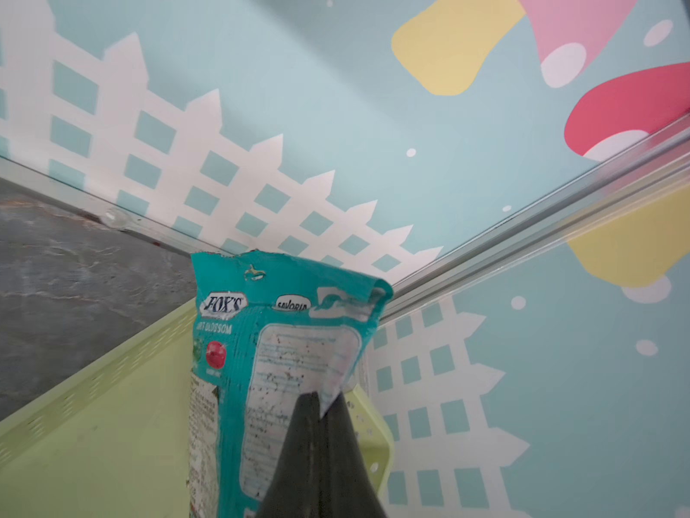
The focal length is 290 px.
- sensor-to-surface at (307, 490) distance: 0.065 m.
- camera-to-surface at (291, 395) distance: 0.105 m.
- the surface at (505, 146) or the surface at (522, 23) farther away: The surface at (505, 146).
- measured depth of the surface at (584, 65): 0.241 m.
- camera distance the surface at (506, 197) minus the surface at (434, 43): 0.122 m.
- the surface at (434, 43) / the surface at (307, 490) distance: 0.261 m.
